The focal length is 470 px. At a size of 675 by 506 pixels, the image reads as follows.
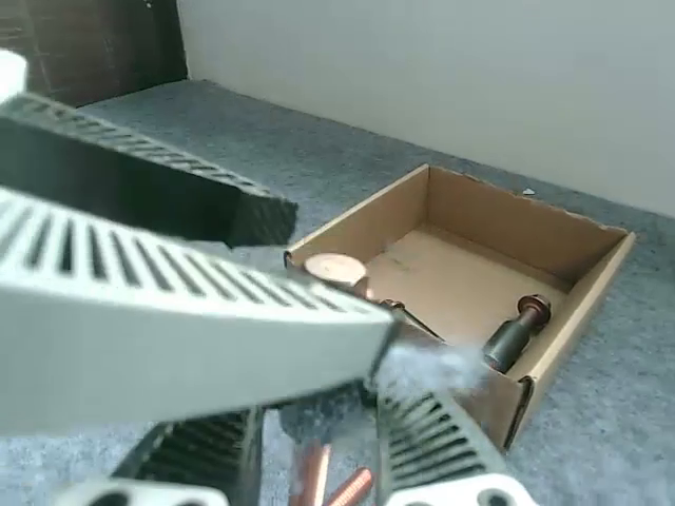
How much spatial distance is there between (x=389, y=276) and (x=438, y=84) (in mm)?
243

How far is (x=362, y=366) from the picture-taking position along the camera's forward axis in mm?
77

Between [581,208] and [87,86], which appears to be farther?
[87,86]

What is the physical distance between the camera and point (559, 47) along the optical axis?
1.305 feet

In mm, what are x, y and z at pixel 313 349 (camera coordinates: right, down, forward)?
(-5, 14, 68)

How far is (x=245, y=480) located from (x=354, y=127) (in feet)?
1.73

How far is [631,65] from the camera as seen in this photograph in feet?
1.22

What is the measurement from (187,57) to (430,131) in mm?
417

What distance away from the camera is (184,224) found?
0.353ft

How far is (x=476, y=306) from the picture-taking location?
1.016 ft

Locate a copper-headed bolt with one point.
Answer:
(334, 270)

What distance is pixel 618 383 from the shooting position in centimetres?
26.2

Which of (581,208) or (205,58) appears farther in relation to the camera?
(205,58)

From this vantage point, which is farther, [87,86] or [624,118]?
[87,86]

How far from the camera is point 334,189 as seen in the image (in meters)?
0.44

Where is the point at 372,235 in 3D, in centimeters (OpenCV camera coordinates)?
(1.7, -1.3, 33.8)

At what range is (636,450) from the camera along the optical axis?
0.749ft

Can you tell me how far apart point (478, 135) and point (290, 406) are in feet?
1.39
